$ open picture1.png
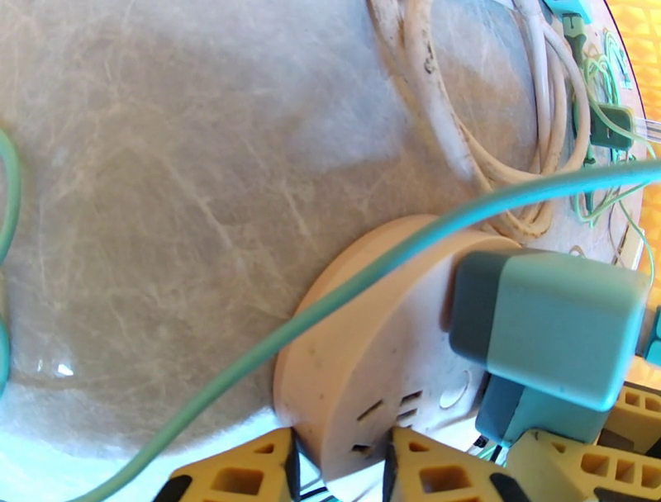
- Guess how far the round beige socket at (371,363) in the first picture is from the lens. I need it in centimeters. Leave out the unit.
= 7.5
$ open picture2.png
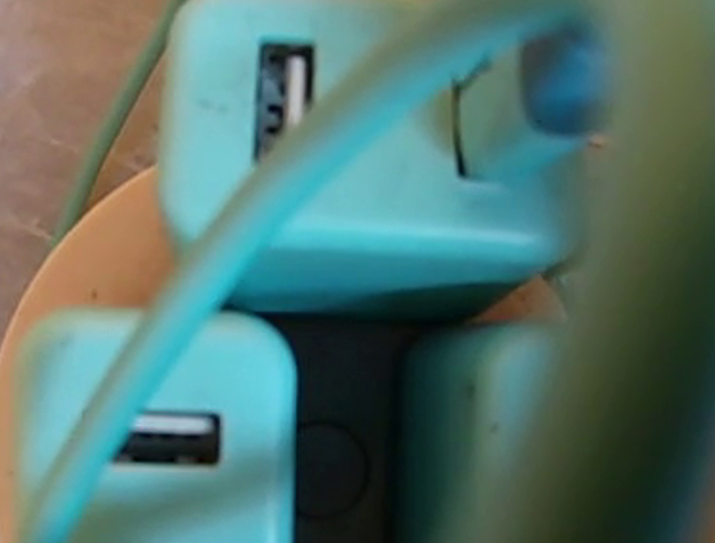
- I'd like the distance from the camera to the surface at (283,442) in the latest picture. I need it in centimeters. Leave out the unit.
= 6.9
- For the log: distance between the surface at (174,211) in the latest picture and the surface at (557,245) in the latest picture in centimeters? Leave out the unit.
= 3.4
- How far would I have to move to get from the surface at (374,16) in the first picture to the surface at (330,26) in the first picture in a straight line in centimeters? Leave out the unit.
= 1.5
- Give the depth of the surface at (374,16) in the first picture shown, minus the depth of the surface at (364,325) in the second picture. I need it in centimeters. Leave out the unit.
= -2.8
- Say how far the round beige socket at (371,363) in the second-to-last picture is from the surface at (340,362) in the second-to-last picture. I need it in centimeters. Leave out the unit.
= 0.7
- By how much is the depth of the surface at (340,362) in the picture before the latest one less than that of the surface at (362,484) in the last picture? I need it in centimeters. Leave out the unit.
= 2.9
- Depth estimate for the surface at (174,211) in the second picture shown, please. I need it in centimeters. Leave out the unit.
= 6.8
